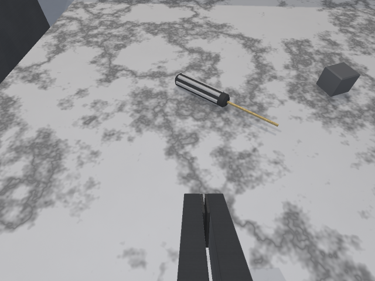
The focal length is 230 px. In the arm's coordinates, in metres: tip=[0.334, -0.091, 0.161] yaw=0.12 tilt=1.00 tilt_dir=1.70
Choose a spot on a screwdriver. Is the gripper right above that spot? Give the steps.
Screwdriver: pixel (209, 94)
Where the gripper would land if it went straight down: (197, 247)
Offset right in the image ≈ 0.020 m
Offset up in the image ≈ 0.177 m
Image right, in the arm's axes = (cos(yaw), sin(yaw)) = (cos(0.12), sin(0.12)) = (0.993, 0.120)
Image up, in the arm's axes = (-sin(yaw), cos(yaw)) = (-0.120, 0.993)
Move = offset right × image right + offset up × image up = 0.020 × (0.993, 0.120) + 0.177 × (-0.120, 0.993) = (-0.001, 0.178) m
Goal = tip + move = (0.334, -0.091) + (-0.001, 0.178) = (0.333, 0.087) m
Distance to move = √((-0.001)² + 0.178²) = 0.178 m
Lined up (within 0.02 m)? 0.178 ≥ 0.02, so no
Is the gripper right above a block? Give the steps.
Block: pixel (337, 79)
Where the gripper would land if it went straight down: (197, 247)
Offset right in the image ≈ 0.182 m
Offset up in the image ≈ 0.192 m
Image right, in the arm's axes = (cos(yaw), sin(yaw)) = (cos(0.12), sin(0.12)) = (0.993, 0.120)
Image up, in the arm's axes = (-sin(yaw), cos(yaw)) = (-0.120, 0.993)
Move = offset right × image right + offset up × image up = 0.182 × (0.993, 0.120) + 0.192 × (-0.120, 0.993) = (0.158, 0.212) m
Goal = tip + move = (0.334, -0.091) + (0.158, 0.212) = (0.492, 0.121) m
Distance to move = √(0.158² + 0.212²) = 0.264 m
Lined up (within 0.02 m)? 0.264 ≥ 0.02, so no
